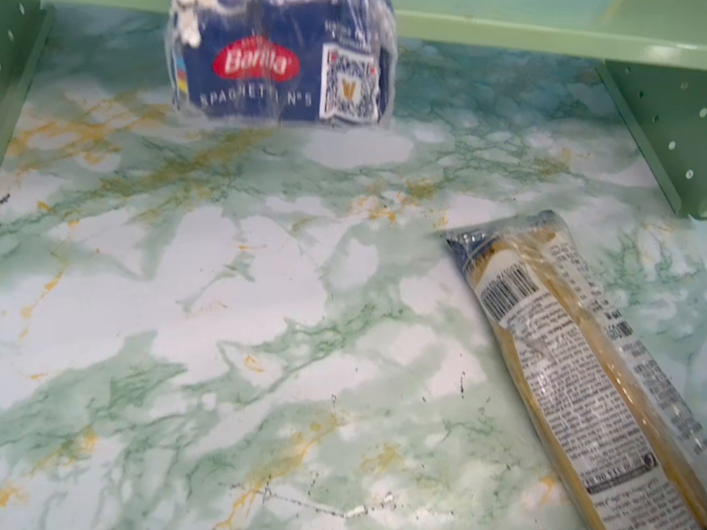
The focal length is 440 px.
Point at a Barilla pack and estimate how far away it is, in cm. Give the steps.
Location: (279, 43)
Edges: (167, 32), (395, 32)
Apparent span = 395 − 167 = 228 px
True span ≈ 5.9 cm
Depth = focal length × true span / apparent span = 440 × 5.9 / 228 = 11.4 cm
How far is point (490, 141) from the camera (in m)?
0.353
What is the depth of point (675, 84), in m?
0.351
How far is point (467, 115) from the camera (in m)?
0.363
